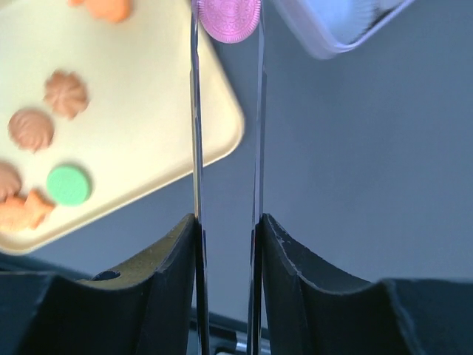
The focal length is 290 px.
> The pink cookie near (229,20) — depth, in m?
0.149 m.
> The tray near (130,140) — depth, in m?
0.300 m.
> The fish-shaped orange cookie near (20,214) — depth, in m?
0.300 m.
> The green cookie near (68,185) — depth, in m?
0.302 m.
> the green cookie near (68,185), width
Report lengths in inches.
1.8 in.
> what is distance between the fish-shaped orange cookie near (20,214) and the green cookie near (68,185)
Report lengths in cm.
5.9 cm.
